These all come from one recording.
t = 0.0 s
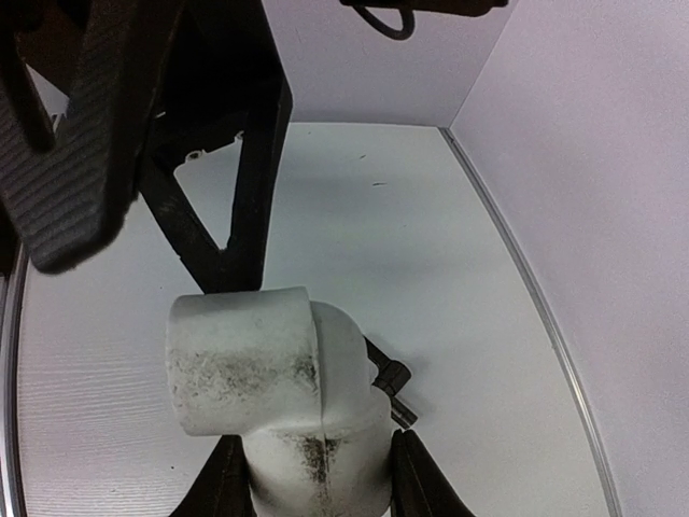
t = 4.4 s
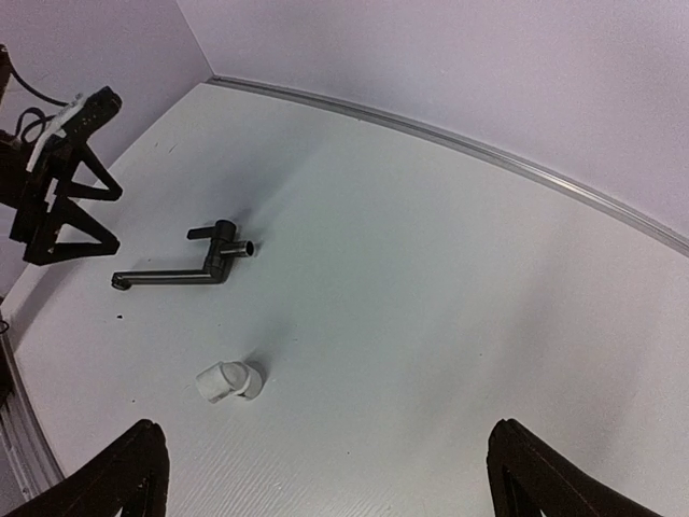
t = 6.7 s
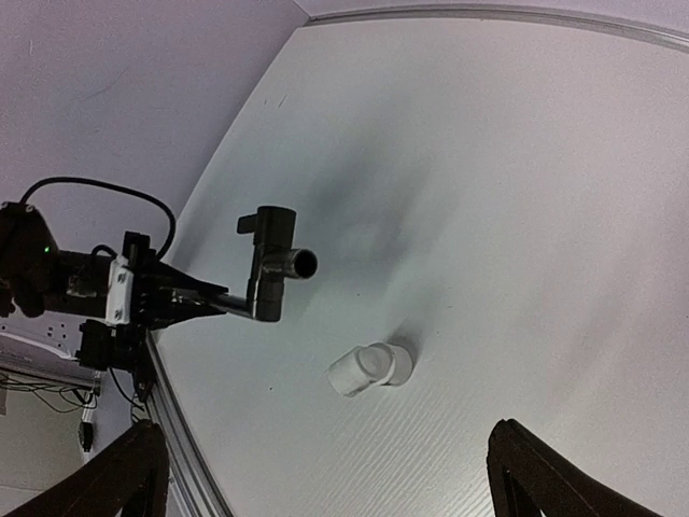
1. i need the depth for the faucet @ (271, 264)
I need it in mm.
256 mm
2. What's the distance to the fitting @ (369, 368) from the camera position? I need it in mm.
281 mm
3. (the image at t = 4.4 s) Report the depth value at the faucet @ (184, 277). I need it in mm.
456 mm
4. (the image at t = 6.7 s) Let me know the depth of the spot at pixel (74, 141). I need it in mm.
571 mm
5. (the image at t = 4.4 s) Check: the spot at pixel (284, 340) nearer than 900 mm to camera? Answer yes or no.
yes
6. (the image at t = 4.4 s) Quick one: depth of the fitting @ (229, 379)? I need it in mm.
337 mm
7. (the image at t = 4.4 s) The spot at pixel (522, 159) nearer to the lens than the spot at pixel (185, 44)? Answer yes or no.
yes
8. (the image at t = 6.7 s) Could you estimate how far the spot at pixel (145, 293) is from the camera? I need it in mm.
234 mm
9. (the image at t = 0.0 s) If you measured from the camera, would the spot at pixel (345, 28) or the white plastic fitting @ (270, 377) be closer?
the white plastic fitting @ (270, 377)
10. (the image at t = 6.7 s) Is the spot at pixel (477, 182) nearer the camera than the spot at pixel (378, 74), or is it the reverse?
the spot at pixel (477, 182)
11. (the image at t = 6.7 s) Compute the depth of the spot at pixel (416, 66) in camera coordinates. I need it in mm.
425 mm
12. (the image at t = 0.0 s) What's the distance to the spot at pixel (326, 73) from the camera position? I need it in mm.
557 mm
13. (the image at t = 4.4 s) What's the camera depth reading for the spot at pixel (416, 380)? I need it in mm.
345 mm
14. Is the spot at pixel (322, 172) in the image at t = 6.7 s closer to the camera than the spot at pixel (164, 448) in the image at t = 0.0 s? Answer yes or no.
no
